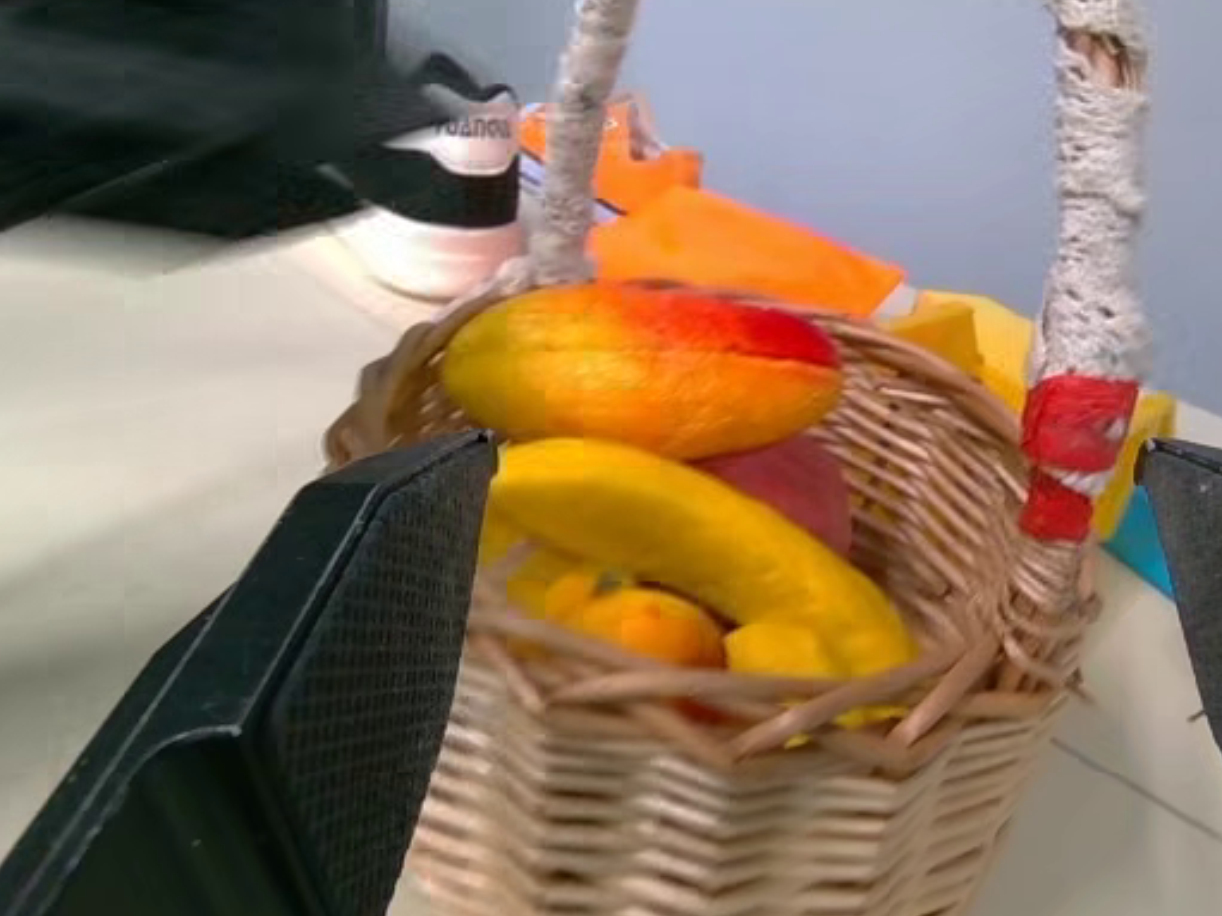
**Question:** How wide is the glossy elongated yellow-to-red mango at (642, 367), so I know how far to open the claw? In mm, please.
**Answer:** Approximately 44 millimeters.

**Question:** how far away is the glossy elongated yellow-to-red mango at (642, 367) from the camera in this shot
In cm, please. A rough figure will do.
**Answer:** I'd say 25 centimeters.

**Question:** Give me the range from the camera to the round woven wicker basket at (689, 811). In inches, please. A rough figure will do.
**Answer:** Depth: 7 inches.

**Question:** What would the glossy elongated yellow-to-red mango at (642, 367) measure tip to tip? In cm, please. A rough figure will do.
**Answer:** I make the glossy elongated yellow-to-red mango at (642, 367) about 12 centimeters.

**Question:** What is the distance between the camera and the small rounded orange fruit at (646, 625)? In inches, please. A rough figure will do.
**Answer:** 9 inches.

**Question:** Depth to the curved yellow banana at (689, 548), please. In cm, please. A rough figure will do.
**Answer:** Its depth is about 26 centimeters.

